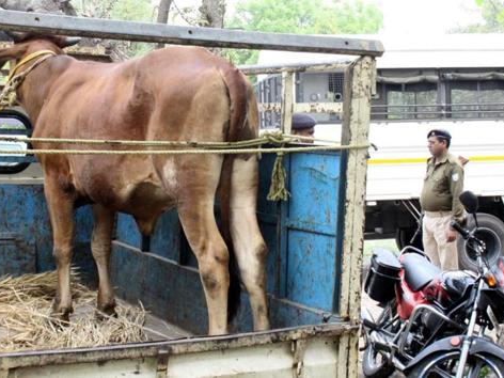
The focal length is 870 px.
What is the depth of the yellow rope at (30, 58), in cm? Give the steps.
Edge pixels: (8, 78), (55, 52)
Physical size ≈ 37.6 cm
Size in the image = √((55 − 8)² + (78 − 52)²) = 54 px
Distance = focal length × physical size ÷ size in the image = 870 × 37.6 ÷ 54 = 605.8 cm
